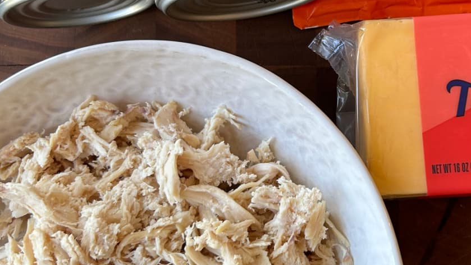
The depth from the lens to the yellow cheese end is thirty-seven centimetres.
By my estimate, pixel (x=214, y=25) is forty centimetres from the camera.
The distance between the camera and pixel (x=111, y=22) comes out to forty centimetres.
